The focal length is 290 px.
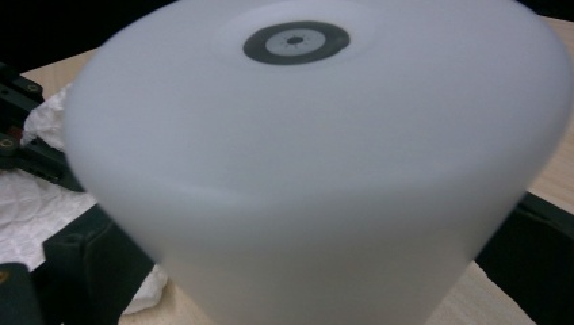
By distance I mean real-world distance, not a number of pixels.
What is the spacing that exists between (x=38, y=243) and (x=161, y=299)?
0.10 metres

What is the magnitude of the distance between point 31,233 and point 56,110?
7.9 cm

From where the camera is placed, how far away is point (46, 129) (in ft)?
0.56

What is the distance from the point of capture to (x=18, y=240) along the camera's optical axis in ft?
0.58

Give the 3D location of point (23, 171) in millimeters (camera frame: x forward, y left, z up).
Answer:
(180, 162, -5)

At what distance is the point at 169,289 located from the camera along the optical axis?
0.15 metres

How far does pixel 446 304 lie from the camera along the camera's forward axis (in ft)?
0.42

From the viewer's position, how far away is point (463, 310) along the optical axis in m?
0.13

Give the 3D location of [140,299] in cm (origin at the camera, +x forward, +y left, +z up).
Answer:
(14.2, 7.1, -6.6)

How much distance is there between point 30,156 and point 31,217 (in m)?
0.04

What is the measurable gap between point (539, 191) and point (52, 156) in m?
0.28

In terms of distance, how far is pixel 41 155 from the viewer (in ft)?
0.56

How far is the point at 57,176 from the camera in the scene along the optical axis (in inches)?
7.11

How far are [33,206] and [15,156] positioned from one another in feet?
0.13

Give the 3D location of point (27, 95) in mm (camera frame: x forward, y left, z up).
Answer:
(189, 167, 44)

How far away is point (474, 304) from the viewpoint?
12.7cm

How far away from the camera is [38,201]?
19.1 cm
